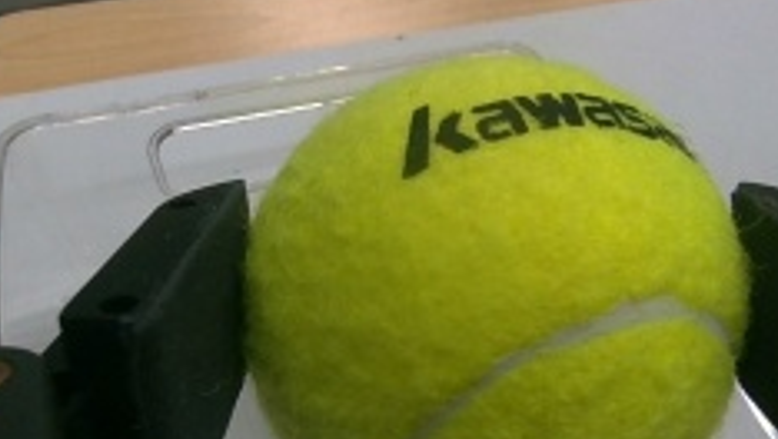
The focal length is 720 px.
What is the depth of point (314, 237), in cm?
7.2
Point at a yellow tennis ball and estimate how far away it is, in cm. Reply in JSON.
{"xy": [493, 310], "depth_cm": 6.6}
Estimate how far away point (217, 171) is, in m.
0.292
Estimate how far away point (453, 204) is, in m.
0.067
